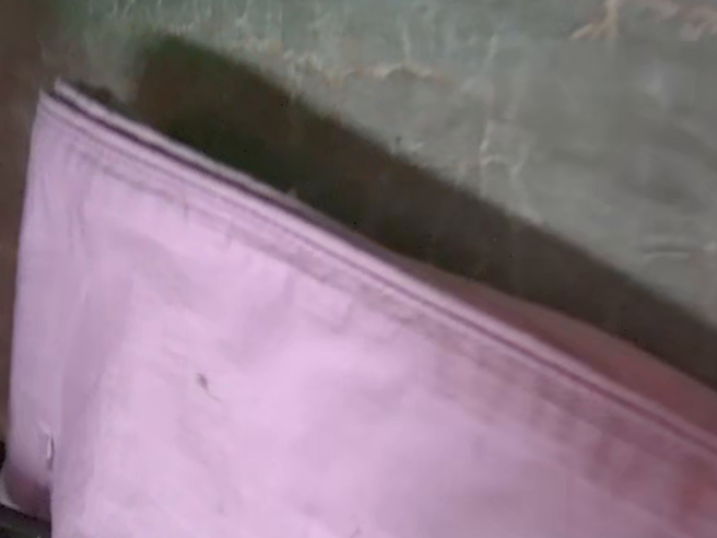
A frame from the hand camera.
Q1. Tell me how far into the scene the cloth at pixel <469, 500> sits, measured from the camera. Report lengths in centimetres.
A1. Approximately 12.3 cm.

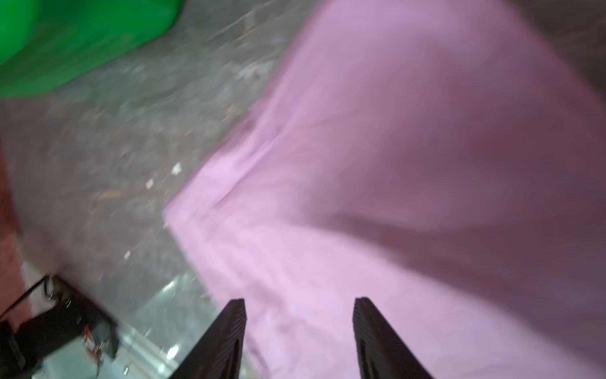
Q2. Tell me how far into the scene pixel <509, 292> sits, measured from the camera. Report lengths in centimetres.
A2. Approximately 11.4 cm.

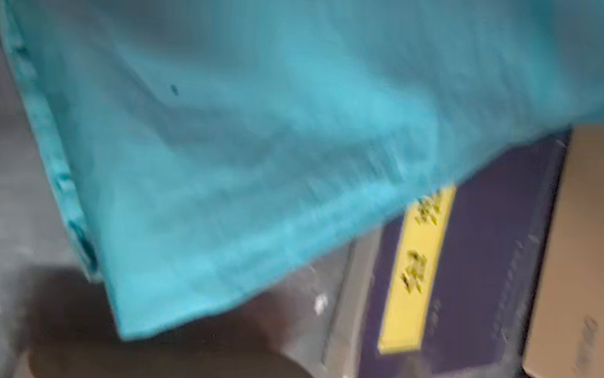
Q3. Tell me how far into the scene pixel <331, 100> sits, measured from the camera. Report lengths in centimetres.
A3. Approximately 15.3 cm.

